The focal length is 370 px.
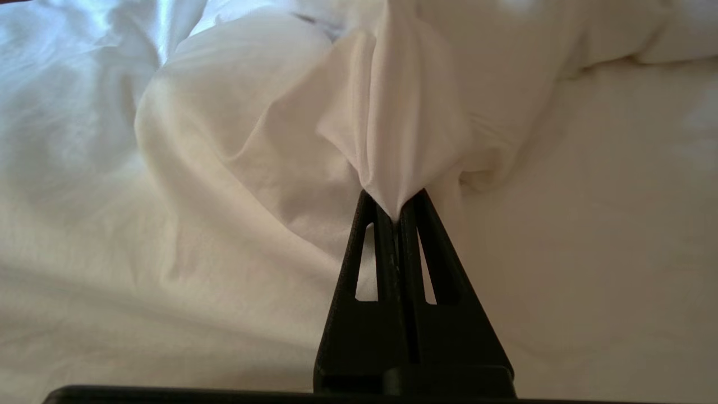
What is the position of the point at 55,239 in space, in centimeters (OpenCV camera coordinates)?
(-23.7, 2.5, 28.2)

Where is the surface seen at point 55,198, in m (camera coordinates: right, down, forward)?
(-0.249, -0.007, 0.296)

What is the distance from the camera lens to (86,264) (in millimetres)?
269

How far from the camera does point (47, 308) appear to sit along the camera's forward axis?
0.865 ft

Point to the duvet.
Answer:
(392, 111)

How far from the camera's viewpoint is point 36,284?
27.0cm

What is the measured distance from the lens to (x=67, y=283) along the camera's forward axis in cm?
27.0

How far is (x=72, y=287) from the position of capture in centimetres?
26.9

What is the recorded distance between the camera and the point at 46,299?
0.874ft

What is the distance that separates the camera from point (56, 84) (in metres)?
0.369

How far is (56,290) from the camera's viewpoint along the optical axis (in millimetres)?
270
